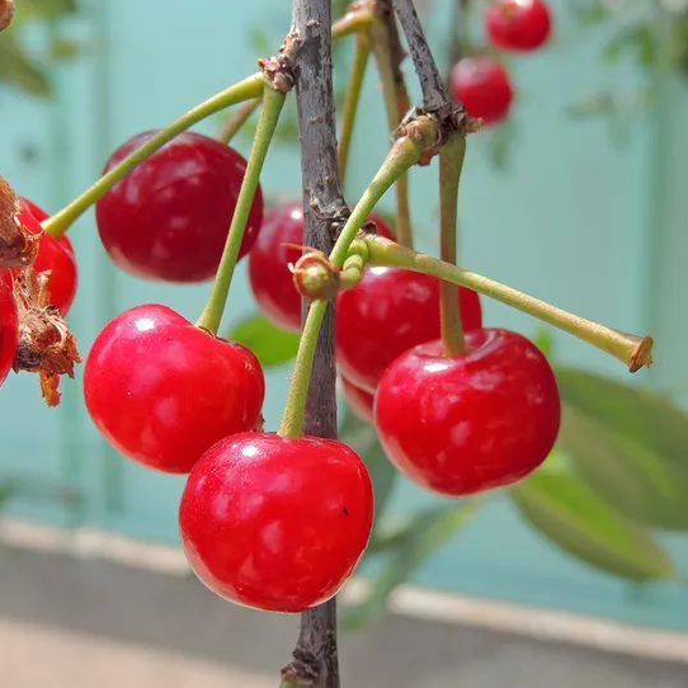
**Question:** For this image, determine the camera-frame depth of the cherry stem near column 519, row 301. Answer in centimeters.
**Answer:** 14.4 centimeters or so.

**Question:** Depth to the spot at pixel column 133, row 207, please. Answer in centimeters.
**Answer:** It's 19.2 centimeters away.

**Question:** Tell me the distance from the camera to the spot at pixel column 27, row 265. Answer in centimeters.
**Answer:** The camera is 15.4 centimeters from the spot at pixel column 27, row 265.

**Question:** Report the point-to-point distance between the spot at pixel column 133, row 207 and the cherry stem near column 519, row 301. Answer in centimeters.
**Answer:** About 6.5 centimeters.

